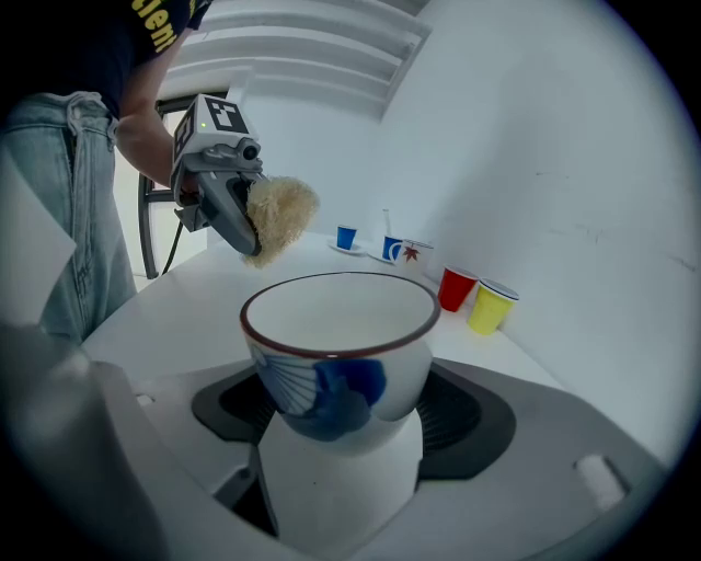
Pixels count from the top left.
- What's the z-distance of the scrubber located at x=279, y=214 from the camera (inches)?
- 5.0 in
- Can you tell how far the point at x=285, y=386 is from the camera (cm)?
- 4.5 cm
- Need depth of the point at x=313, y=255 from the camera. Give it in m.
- 0.462 m
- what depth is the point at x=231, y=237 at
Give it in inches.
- 5.2 in
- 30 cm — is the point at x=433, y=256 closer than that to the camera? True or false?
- false
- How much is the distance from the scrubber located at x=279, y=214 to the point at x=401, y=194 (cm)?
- 66.2 cm
